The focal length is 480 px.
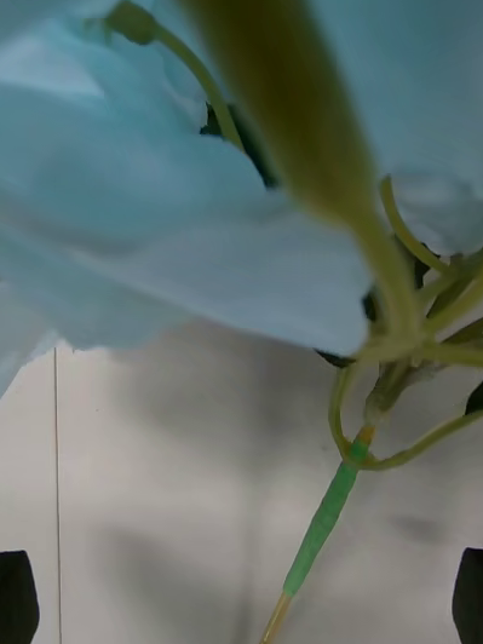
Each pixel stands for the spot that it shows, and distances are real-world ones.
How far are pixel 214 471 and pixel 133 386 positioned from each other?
1.16 inches

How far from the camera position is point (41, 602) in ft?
0.461

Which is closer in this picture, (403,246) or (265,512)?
(403,246)

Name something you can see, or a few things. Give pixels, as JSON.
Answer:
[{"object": "stem", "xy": [323, 521]}]

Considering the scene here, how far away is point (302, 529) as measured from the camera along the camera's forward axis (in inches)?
4.64

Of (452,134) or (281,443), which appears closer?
(452,134)

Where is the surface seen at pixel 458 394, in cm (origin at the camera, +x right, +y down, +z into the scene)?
(4.7, 1.5, 10.3)

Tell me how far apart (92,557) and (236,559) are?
4.2cm

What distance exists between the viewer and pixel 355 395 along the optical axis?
0.108 meters

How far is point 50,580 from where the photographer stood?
0.138 meters

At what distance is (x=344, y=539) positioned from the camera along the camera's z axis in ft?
0.381

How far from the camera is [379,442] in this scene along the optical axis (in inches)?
4.29

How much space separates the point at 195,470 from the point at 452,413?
63 millimetres

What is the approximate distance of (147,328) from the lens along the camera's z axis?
0.364 ft

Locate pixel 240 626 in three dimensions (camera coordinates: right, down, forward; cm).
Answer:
(0.0, 8.3, 12.8)

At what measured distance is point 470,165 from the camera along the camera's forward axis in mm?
87

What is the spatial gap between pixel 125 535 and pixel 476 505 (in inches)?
3.53
